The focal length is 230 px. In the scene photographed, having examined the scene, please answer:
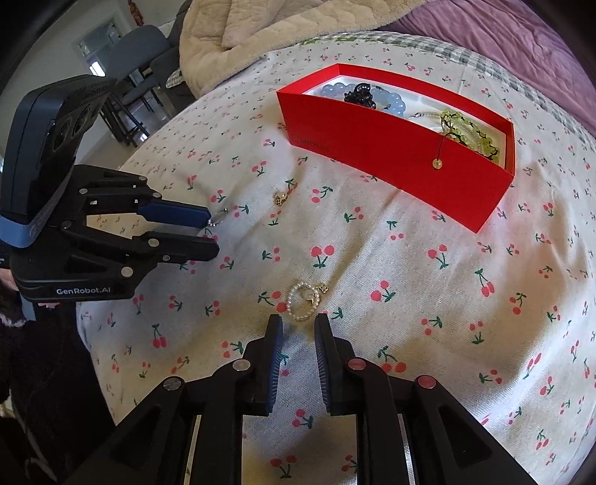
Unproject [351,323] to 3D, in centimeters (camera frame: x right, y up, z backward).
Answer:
(2.8, -3.3, -11.9)

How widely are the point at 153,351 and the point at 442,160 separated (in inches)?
8.82

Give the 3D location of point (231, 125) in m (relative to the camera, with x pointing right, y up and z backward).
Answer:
(-0.083, 0.168, -0.237)

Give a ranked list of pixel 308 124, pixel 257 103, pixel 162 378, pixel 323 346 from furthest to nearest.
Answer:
pixel 257 103, pixel 308 124, pixel 162 378, pixel 323 346

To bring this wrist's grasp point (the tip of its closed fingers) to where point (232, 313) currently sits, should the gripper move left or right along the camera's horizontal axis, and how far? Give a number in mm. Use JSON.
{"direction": "left", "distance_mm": 42}

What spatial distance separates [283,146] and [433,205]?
0.136 metres

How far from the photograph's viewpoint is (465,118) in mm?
121

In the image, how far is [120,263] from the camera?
9.5cm

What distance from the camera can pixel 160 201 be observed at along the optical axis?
0.144m

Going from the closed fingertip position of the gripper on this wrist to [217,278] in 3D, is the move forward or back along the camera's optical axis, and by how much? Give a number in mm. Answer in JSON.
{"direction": "forward", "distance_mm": 19}

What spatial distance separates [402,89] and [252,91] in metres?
0.246

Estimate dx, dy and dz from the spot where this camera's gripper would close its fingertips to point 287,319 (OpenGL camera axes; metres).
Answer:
(-0.008, 0.005, 0.003)

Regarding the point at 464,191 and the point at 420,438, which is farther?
the point at 464,191

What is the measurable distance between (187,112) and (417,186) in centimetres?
44.1

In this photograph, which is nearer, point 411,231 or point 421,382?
point 421,382

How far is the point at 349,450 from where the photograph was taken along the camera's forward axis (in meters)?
0.083

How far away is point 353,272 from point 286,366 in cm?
6.5

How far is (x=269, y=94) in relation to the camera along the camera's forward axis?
0.836ft

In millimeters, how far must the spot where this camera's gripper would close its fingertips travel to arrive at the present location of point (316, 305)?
15

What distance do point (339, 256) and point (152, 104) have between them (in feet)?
9.715

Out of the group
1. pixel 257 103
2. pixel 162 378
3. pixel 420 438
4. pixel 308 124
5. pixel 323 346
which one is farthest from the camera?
pixel 257 103

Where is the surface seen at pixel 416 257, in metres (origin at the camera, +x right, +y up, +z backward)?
(0.070, 0.003, -0.125)

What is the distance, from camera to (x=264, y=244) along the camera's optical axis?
0.501 feet

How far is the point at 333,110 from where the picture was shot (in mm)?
131

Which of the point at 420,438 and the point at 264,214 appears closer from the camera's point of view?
the point at 420,438

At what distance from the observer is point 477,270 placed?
0.110 metres

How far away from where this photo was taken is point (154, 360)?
0.127 metres
